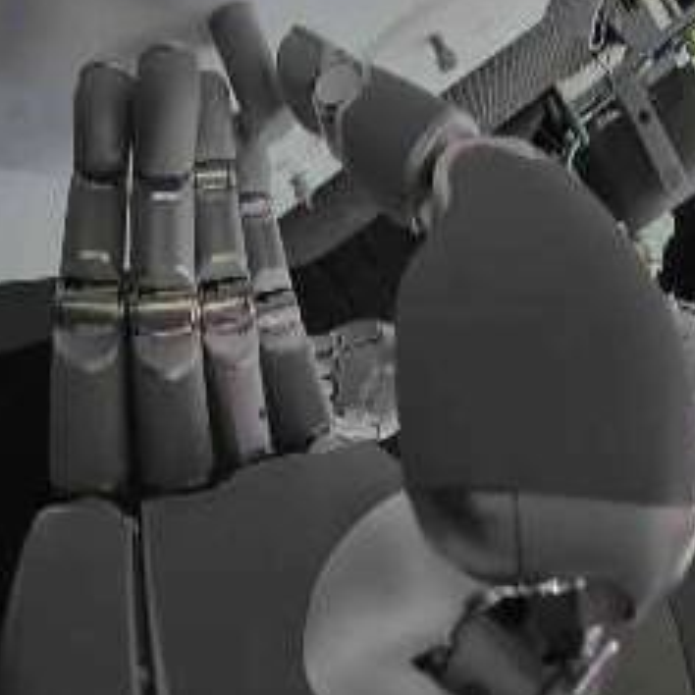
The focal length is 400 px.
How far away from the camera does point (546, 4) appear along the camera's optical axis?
0.26 meters

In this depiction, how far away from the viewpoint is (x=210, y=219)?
0.09 metres

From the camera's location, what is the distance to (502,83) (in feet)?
1.36

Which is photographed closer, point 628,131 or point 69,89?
point 69,89

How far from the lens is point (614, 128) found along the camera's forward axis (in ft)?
3.50

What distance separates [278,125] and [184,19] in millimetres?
51

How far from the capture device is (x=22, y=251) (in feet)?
0.55

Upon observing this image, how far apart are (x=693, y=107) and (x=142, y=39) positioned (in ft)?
4.91

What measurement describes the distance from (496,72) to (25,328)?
0.50 metres

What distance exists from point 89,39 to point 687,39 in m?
1.63

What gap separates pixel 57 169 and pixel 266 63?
0.11 metres

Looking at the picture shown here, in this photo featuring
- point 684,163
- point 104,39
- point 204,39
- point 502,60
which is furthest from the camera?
point 684,163

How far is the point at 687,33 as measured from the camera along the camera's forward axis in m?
0.83

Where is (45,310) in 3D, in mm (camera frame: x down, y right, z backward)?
(-9, -242, -267)

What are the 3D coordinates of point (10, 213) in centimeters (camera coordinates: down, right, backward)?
(-3.8, -15.3, -13.6)

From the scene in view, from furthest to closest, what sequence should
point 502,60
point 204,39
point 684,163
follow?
point 684,163, point 502,60, point 204,39

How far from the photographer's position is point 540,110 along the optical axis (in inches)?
45.42

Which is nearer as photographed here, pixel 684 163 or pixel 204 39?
pixel 204 39

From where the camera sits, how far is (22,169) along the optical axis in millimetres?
119

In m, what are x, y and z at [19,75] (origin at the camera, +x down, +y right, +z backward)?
(-0.060, -0.104, -0.084)

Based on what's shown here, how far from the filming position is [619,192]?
42.33 inches

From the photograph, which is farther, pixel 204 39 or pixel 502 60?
pixel 502 60

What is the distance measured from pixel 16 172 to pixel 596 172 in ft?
4.77
